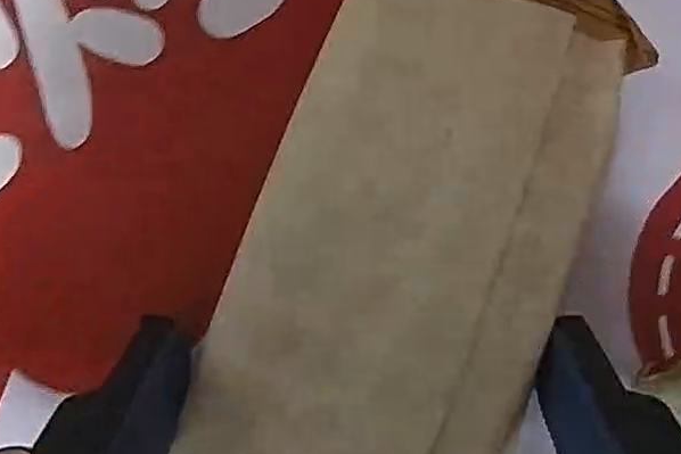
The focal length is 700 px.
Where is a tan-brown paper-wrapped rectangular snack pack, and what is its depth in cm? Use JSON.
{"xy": [399, 275], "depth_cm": 10.8}
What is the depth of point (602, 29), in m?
0.119
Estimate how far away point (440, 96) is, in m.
0.116
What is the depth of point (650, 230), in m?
0.127
